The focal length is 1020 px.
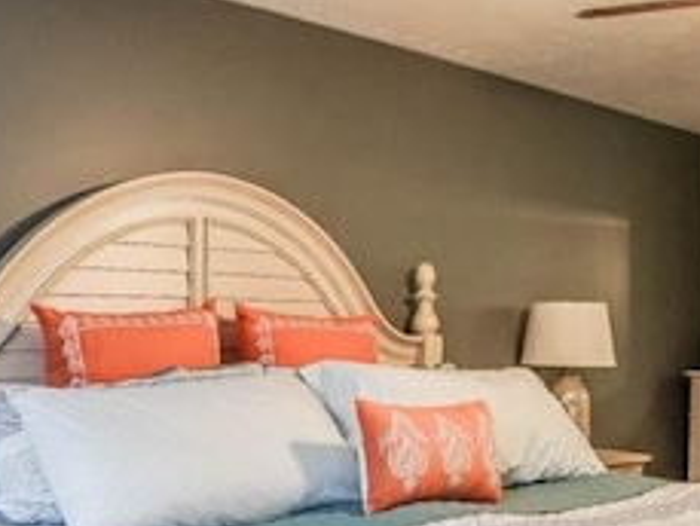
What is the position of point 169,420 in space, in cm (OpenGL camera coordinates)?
(-40, -35, -226)

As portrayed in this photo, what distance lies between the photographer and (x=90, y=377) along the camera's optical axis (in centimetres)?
259

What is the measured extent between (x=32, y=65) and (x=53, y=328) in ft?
2.55

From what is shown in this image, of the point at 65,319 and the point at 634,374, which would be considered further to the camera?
the point at 634,374

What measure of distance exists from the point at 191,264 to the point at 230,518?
3.54 ft

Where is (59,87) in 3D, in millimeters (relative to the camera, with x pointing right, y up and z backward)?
(-831, 498, -2968)

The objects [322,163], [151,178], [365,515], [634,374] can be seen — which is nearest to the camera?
[365,515]

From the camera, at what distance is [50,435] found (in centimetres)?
216

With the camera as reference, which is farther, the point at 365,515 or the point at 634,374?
the point at 634,374

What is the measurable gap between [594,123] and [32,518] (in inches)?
132

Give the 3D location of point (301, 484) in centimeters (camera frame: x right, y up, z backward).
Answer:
(-11, -52, -235)

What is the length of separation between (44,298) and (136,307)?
0.29 meters

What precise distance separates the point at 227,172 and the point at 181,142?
0.64ft

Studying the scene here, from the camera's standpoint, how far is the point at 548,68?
413cm

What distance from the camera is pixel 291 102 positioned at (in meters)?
3.54

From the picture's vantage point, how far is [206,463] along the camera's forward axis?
2215 millimetres

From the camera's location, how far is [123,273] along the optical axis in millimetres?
2953

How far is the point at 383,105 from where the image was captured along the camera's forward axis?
3.83 metres

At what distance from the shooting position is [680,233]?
5216 mm

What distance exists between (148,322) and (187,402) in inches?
18.3

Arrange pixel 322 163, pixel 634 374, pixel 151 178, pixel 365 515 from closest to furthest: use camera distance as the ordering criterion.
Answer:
pixel 365 515 < pixel 151 178 < pixel 322 163 < pixel 634 374

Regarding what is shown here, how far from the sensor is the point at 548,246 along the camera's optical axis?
177 inches

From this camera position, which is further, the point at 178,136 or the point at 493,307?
the point at 493,307
